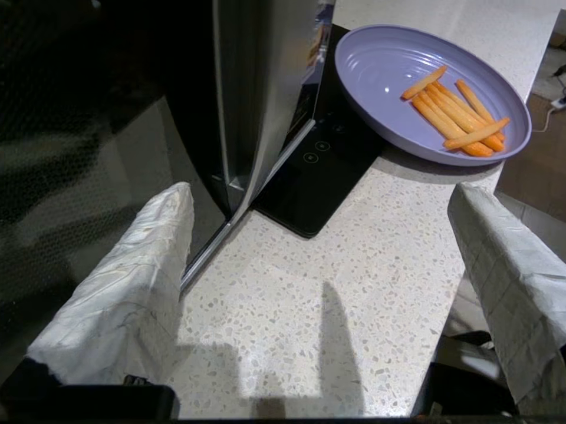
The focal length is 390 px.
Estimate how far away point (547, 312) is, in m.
0.075
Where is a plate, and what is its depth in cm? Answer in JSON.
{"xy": [388, 55], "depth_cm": 40.5}
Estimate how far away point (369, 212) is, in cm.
29.5
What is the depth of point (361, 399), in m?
0.211
